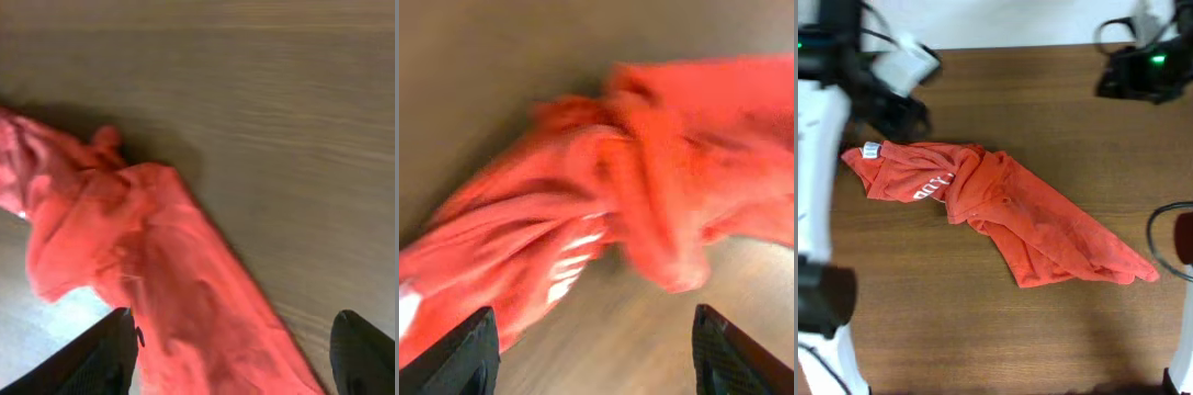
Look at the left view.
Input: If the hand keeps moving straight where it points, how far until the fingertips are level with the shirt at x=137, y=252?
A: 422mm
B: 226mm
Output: B
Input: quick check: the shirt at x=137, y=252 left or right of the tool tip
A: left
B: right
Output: A
